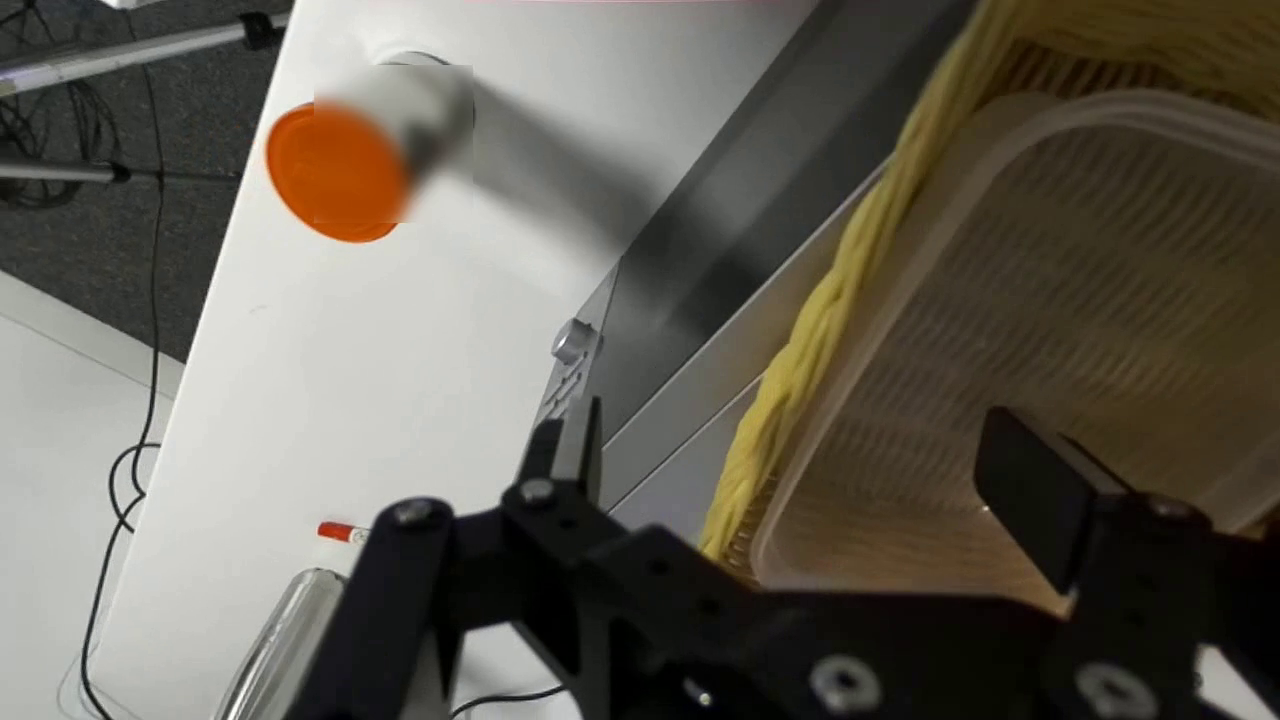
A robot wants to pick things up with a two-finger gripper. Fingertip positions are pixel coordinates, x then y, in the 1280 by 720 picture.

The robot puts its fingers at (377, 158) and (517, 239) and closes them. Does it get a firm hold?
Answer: No

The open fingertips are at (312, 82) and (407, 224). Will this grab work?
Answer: Yes

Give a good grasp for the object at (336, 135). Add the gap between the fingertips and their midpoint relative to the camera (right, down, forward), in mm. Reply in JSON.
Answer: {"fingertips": [[301, 88], [415, 222]], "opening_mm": 90, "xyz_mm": [-153, -114, 389]}

